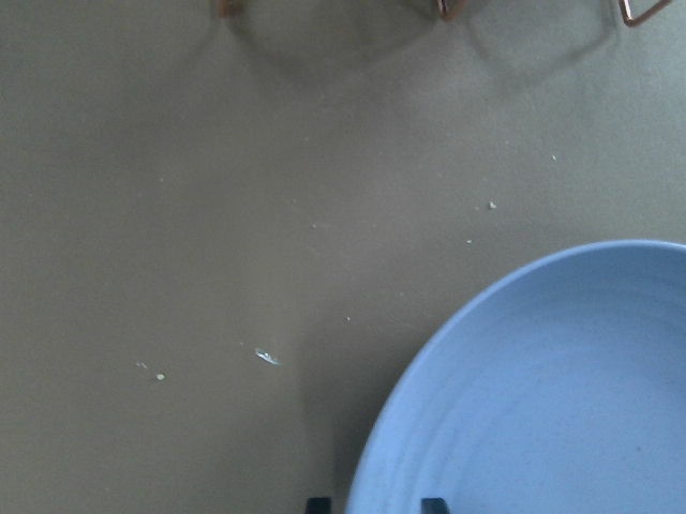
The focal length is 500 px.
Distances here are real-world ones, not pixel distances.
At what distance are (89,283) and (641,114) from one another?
23.5cm

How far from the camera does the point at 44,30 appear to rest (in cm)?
17.2

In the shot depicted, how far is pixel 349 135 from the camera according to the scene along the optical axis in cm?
19.1

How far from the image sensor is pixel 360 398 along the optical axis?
178 mm

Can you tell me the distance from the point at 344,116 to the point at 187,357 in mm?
105

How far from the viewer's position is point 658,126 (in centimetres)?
22.2

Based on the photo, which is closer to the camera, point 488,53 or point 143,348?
point 143,348

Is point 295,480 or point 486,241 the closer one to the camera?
point 295,480

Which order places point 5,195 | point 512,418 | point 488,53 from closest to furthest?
point 5,195 → point 512,418 → point 488,53

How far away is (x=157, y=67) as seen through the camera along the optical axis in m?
0.179

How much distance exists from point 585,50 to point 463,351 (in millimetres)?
147

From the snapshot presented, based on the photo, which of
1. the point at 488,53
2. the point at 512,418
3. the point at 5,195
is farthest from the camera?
the point at 488,53

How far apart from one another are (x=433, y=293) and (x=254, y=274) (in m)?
0.067

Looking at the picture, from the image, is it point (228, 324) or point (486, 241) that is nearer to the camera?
point (228, 324)

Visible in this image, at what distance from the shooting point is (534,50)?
21.3 centimetres

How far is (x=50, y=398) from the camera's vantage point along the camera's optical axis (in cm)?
15.7

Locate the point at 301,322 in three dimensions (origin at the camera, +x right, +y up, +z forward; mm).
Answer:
(-15, -22, 177)

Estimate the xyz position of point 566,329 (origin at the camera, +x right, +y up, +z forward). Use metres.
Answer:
(0.085, -0.026, 0.190)

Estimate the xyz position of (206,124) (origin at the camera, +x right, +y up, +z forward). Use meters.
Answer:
(-0.049, 0.049, 0.179)

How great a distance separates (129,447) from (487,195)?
15.8 centimetres

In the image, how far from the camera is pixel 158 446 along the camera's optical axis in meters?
0.162

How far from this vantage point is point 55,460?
155 millimetres

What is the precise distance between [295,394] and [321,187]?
75 mm
